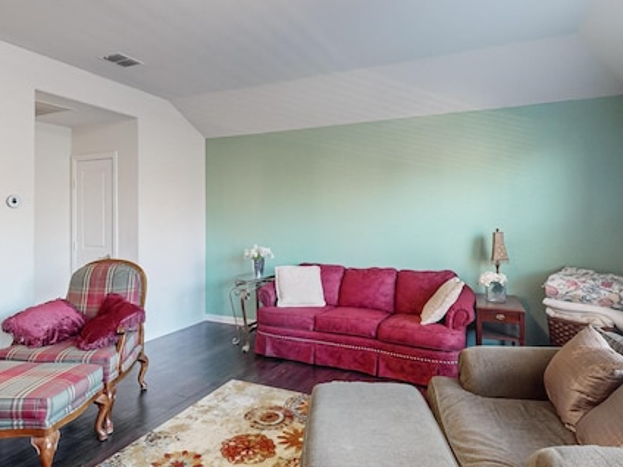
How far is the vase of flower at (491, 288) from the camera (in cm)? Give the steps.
Opposite edges: (491, 271), (491, 302)
True size ~ 29.0 cm
Apparent size = 302 - 271 = 31 px
Focal length ~ 400 px
Depth = focal length * true size / apparent size = 400 * 29.0 / 31 = 374.2 cm
